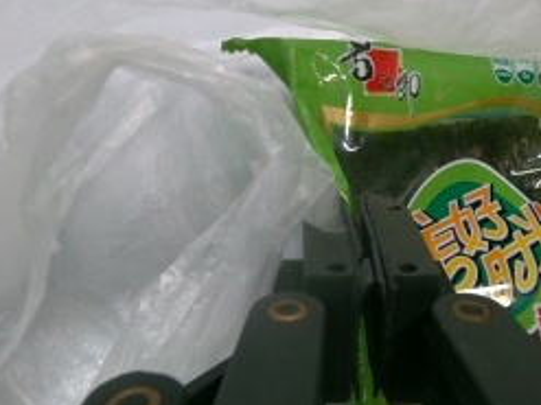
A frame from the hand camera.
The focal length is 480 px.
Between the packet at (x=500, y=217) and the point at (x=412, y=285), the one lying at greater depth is the packet at (x=500, y=217).
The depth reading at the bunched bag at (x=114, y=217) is 128 millimetres.
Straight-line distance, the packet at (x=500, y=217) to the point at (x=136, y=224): 93 millimetres.
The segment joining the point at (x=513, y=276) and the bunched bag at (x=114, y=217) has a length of 101 millimetres.
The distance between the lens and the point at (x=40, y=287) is 118 millimetres.
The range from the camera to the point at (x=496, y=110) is 123 millimetres.
